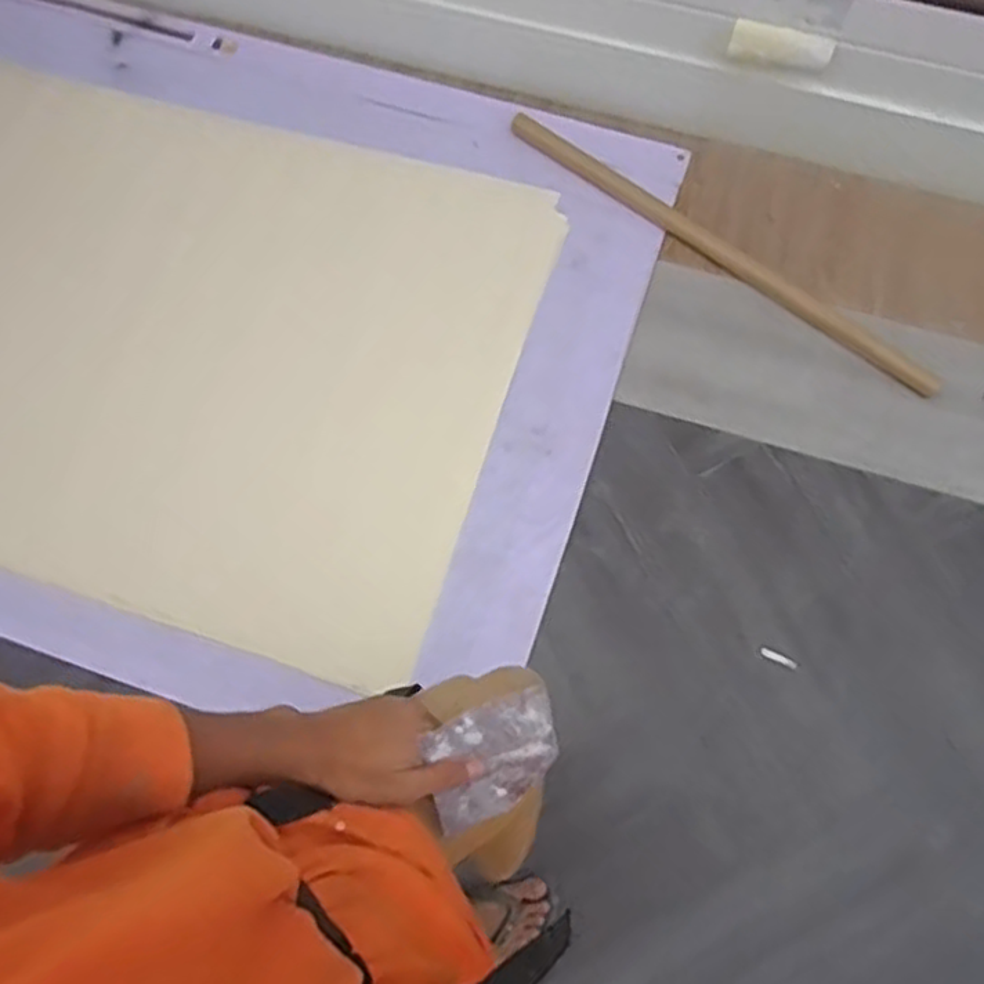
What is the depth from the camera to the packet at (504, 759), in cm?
64.5
